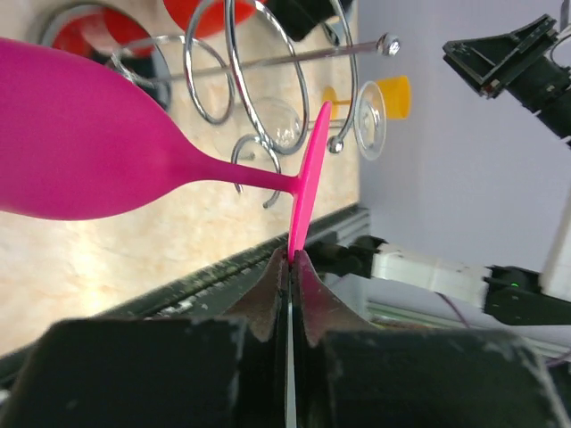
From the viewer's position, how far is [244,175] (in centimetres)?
14.8

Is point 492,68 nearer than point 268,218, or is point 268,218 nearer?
point 492,68

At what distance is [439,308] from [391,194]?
34.1cm

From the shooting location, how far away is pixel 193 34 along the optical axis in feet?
0.822

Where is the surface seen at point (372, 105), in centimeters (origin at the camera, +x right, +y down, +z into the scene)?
(7.5, -9.9, 31.7)

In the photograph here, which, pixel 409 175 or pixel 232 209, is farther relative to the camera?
pixel 409 175

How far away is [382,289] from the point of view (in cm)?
104.0

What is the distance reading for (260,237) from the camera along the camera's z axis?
61.6 centimetres

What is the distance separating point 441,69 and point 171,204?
729mm

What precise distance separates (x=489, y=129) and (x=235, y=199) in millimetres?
631

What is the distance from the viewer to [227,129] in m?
0.526

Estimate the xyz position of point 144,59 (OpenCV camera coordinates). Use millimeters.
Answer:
(-163, -174, 387)

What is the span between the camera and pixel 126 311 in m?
0.417

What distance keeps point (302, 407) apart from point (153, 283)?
419mm

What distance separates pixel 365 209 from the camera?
1.006 metres

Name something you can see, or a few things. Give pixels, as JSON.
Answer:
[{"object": "pink bowl", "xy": [80, 143]}]

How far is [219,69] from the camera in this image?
0.308 m

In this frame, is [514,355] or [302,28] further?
[302,28]
